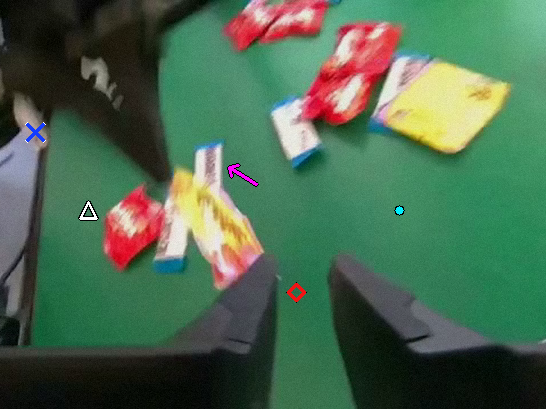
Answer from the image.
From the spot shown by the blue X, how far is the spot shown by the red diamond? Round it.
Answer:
Roughly 50 centimeters
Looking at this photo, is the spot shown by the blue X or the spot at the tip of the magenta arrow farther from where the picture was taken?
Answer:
The spot shown by the blue X
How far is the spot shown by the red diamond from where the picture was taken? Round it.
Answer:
Roughly 28 centimeters
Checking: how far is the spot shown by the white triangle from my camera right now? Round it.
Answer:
Roughly 44 centimeters
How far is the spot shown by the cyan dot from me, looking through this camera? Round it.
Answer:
Roughly 28 centimeters
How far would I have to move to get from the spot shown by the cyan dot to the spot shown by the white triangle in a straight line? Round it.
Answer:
Roughly 35 centimeters
